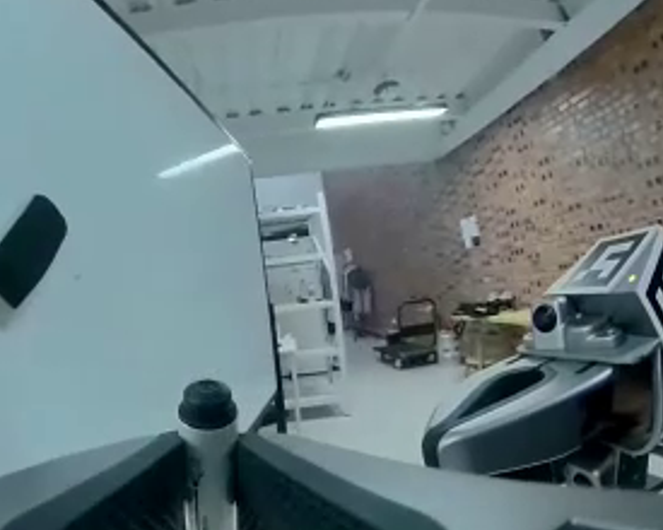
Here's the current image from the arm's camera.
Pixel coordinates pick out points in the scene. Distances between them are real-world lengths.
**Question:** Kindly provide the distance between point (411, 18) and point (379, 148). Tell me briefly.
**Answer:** Roughly 1.89 m in a straight line.

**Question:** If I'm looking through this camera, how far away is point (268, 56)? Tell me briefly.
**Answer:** About 2.55 m.

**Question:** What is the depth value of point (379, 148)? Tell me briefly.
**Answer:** Depth: 4.00 m.

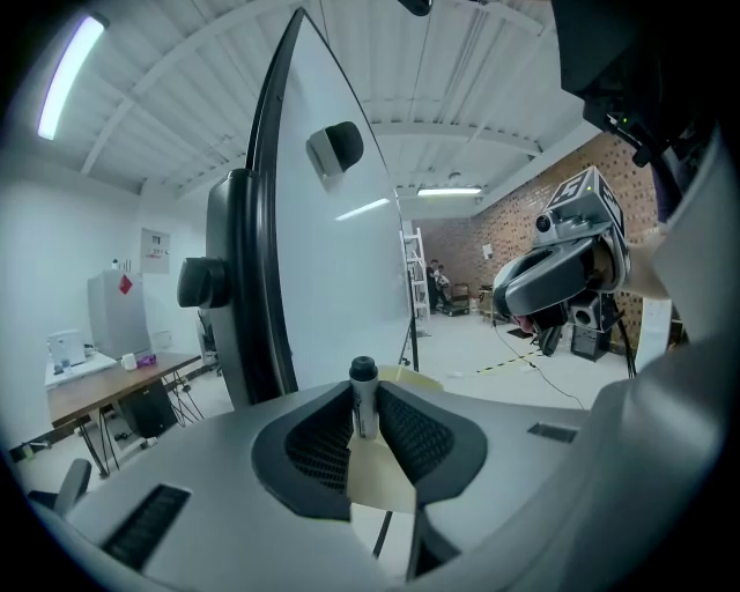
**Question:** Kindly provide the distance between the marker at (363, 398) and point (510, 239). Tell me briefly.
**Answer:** Roughly 3.97 m in a straight line.

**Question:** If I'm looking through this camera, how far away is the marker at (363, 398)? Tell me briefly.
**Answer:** About 0.10 m.

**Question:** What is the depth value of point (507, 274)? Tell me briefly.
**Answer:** Depth: 0.15 m.

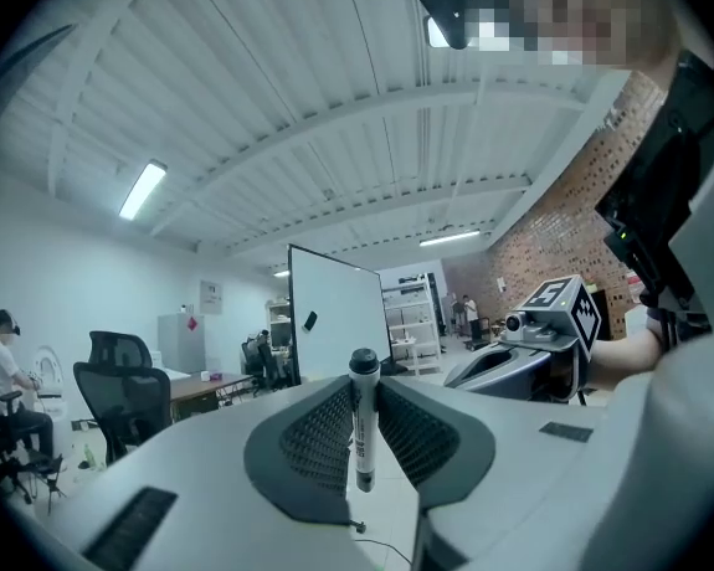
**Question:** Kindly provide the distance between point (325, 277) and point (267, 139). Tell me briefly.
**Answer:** Roughly 1.43 m in a straight line.

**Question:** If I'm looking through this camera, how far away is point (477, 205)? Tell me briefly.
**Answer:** About 2.91 m.

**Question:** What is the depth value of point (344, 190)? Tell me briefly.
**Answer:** Depth: 2.35 m.

